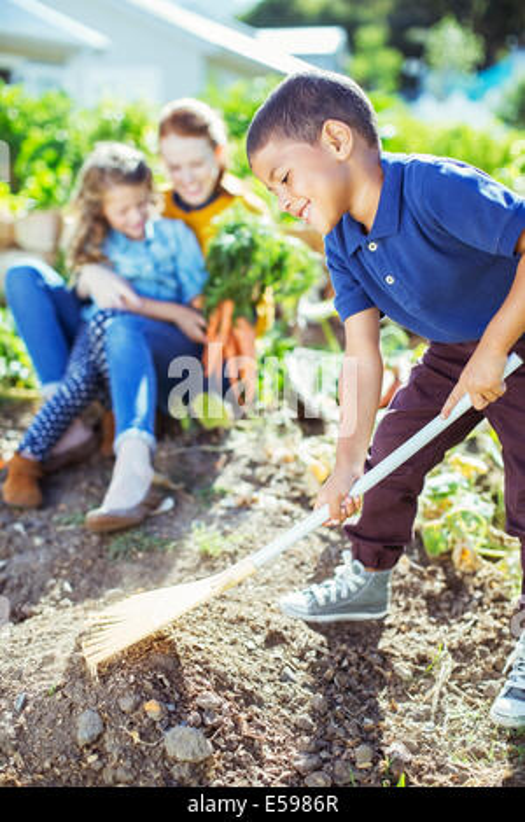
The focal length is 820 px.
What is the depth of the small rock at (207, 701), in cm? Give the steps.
Opposite edges: (194, 701), (222, 701)
Physical size ~ 5.4 cm
Size in pixels = 222 - 194 = 28 px
Distance from the camera = focal length * physical size / size in pixels = 820 * 5.4 / 28 = 158.1 cm
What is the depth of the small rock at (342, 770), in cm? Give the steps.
Opposite edges: (343, 759), (343, 785)
Physical size ~ 4.8 cm
Size in pixels = 785 - 759 = 26 px
Distance from the camera = focal length * physical size / size in pixels = 820 * 4.8 / 26 = 151.4 cm
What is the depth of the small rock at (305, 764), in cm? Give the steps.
Opposite edges: (293, 764), (321, 764)
Physical size ~ 5.2 cm
Size in pixels = 321 - 293 = 28 px
Distance from the camera = focal length * physical size / size in pixels = 820 * 5.2 / 28 = 152.3 cm
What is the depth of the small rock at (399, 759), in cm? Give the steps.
Opposite edges: (396, 741), (396, 776)
Physical size ~ 6.6 cm
Size in pixels = 776 - 741 = 35 px
Distance from the camera = focal length * physical size / size in pixels = 820 * 6.6 / 35 = 154.6 cm
